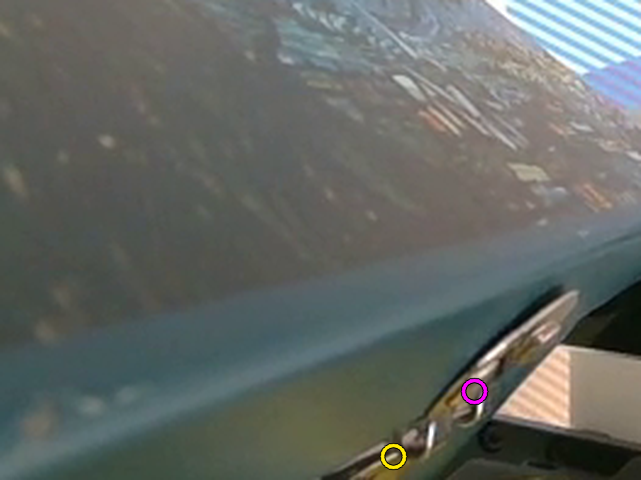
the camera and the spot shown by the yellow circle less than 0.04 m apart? no
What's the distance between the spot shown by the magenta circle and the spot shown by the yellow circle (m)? 0.014 m
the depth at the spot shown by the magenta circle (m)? 0.097 m
